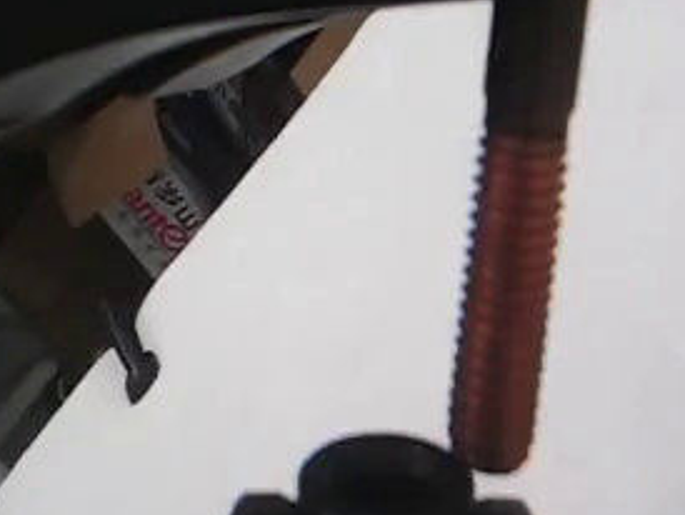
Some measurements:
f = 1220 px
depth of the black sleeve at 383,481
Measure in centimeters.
Roughly 11.3 cm
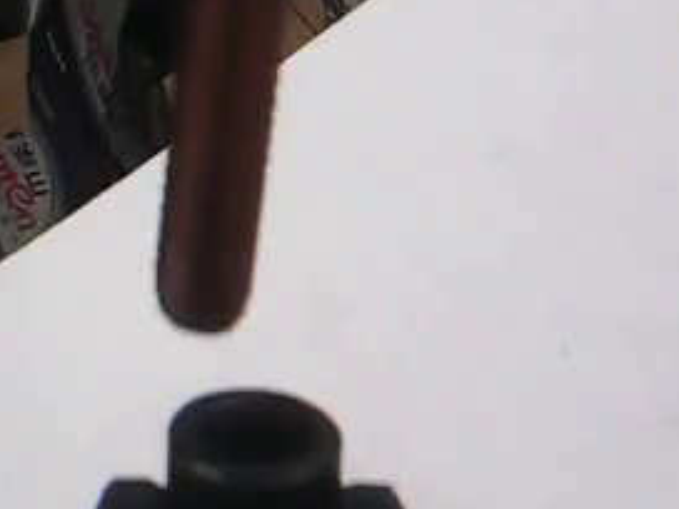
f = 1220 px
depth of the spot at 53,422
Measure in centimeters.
Roughly 51.7 cm
